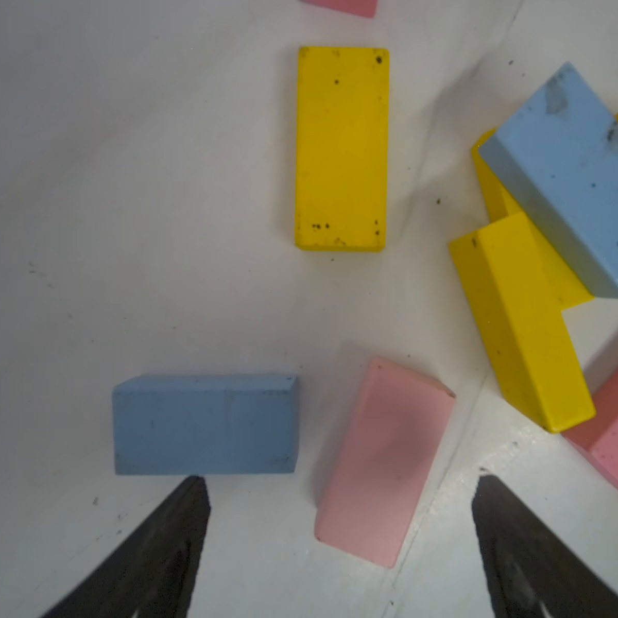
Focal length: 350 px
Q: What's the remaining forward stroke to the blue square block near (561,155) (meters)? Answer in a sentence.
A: The fingertips would come level with the blue square block near (561,155) after a forward move of 0.041m.
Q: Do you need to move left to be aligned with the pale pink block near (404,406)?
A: No.
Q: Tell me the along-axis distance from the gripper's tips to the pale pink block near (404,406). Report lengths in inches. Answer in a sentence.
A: Looking down the gripper's axis, the fingertips are behind the pale pink block near (404,406) by 1.0in.
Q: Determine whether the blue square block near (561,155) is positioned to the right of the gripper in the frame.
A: Yes.
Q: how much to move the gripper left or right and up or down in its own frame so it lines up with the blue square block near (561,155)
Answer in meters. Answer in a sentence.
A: To line the gripper up with the blue square block near (561,155) in its own frame, it should move 0.061m right and 0.078m up.
